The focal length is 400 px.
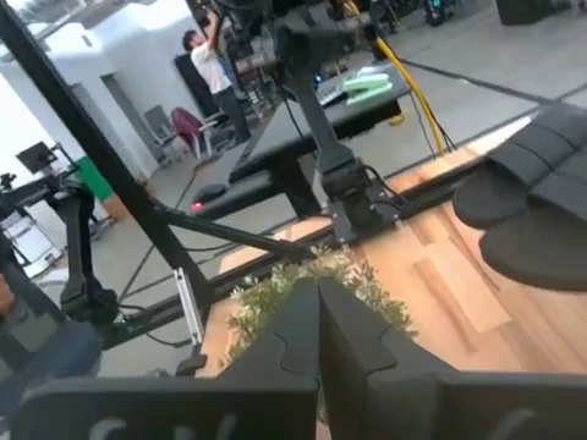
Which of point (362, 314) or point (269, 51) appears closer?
point (362, 314)

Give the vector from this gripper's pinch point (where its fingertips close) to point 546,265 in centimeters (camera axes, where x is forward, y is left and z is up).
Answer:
(18.5, -17.9, -1.4)

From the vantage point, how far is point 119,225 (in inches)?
215.83

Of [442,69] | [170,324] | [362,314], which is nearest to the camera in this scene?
[362,314]

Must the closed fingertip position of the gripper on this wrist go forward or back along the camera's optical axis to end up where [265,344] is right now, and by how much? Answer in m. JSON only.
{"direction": "back", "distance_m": 0.042}

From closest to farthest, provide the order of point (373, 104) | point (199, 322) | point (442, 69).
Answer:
point (199, 322) < point (373, 104) < point (442, 69)

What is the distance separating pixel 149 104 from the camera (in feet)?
17.914

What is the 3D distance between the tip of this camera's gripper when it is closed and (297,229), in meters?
0.820

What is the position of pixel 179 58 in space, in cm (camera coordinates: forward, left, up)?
(533.5, 156.3, 221.0)

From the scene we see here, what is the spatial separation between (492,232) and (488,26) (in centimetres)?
592.8

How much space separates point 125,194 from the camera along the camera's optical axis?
0.707m

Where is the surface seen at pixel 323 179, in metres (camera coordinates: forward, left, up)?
(0.727, -0.054, 0.075)

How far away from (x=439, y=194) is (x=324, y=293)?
709 mm

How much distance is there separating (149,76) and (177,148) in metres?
1.037

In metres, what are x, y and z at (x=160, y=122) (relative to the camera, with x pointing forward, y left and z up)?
(5.547, 1.887, 1.379)

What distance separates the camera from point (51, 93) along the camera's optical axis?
0.618 metres

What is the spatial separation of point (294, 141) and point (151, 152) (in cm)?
504.2

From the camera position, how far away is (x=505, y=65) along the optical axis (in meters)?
3.838

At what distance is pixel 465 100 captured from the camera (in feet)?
11.741

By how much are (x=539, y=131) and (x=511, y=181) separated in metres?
0.052

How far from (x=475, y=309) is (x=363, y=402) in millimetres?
503

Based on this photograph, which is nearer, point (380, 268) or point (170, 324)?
point (380, 268)

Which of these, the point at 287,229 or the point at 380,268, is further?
the point at 287,229

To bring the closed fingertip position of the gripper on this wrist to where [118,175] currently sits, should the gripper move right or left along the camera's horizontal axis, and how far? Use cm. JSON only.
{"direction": "left", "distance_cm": 31.9}

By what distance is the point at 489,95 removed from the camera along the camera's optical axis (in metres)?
3.402

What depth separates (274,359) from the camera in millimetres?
62

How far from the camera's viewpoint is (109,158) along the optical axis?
675mm
